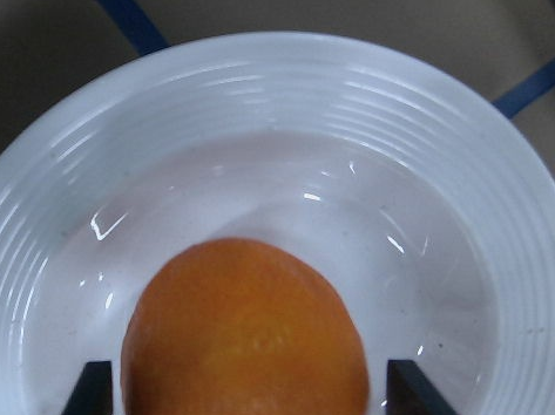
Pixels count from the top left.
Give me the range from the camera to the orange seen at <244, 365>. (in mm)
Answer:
Approx. 127mm.
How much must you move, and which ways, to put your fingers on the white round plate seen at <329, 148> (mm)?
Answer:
Right 28mm, up 68mm and forward 25mm.
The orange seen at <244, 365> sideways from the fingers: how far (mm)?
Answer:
Left 2mm.
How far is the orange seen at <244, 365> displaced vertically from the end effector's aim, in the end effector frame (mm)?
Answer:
Up 20mm.
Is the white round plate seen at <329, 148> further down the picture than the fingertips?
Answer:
No.
